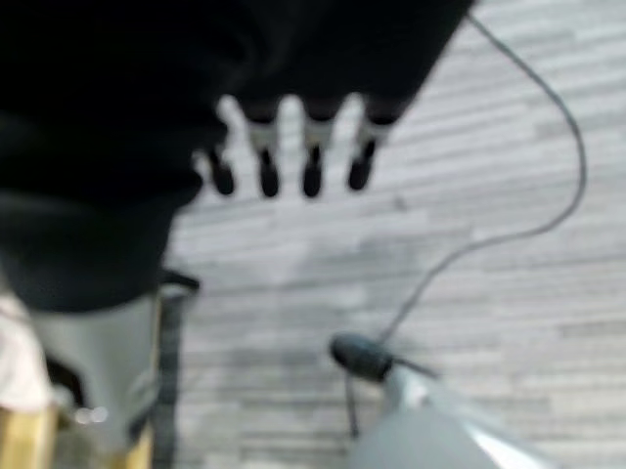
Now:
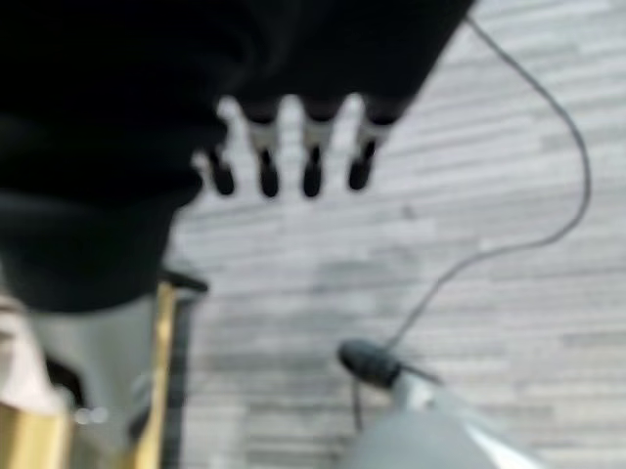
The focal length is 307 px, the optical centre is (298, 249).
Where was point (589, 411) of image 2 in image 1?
[587, 403]
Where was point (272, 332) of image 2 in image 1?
[264, 328]
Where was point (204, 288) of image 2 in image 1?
[196, 285]
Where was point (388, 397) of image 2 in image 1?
[381, 391]
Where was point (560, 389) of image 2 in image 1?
[557, 380]
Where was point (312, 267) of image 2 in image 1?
[304, 261]
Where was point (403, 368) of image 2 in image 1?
[395, 361]
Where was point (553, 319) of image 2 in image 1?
[548, 309]
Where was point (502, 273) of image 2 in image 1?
[496, 263]
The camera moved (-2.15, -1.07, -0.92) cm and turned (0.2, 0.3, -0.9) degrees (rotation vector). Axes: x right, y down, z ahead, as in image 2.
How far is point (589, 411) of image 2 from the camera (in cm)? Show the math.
In image 1: (587, 403)
Lens distortion: small
Without the rotation = (587, 403) rotated by (-0.2, -0.3, 0.9) degrees = (582, 408)
Parallax in x = 582 - 589 = -7 px, too small to triangulate
Depth by eye ≈ 48.8 cm
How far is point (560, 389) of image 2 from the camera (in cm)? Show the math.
In image 1: (557, 380)
Lens distortion: small
Without the rotation = (557, 380) rotated by (-0.2, -0.3, 0.9) degrees = (553, 385)
Parallax in x = 553 - 560 = -7 px, too small to triangulate
Depth by eye ≈ 50.5 cm
